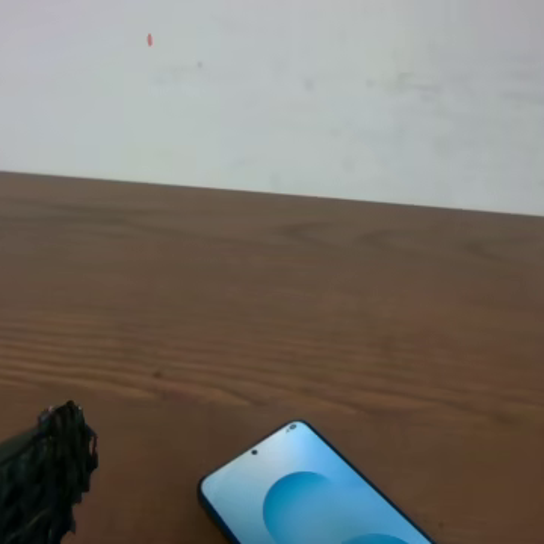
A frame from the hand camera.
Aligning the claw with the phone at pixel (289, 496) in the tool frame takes 0.016 metres to the left and 0.145 metres down.
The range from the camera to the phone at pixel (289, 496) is 0.255 metres.
